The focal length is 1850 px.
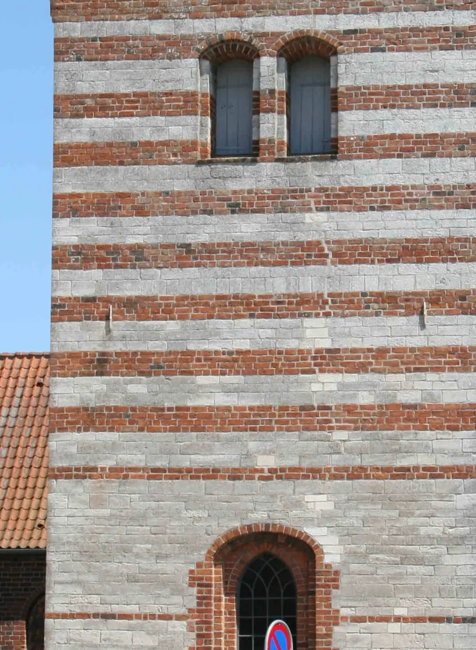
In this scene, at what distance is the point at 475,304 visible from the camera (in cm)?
2234

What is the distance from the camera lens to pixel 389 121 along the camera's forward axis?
22839 mm

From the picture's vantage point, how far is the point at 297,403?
74.0ft

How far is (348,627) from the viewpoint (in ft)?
72.3

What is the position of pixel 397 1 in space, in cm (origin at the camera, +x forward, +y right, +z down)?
(2302, 199, -405)

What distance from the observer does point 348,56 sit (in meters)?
23.1

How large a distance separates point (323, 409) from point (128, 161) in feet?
13.1

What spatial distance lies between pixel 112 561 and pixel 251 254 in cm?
409

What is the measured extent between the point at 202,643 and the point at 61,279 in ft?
15.7

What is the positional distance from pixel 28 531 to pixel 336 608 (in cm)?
972

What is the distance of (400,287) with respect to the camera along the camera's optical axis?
73.8 ft

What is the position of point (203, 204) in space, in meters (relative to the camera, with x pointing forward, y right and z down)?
(23.04, -0.43, -1.50)

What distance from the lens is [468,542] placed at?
2198cm

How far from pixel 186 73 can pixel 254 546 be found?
5948 mm

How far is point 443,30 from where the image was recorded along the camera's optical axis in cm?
2290

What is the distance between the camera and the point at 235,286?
2282cm

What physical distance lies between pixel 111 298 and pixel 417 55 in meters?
4.87

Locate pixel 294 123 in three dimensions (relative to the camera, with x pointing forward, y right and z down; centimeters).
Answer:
(2345, 72, -255)
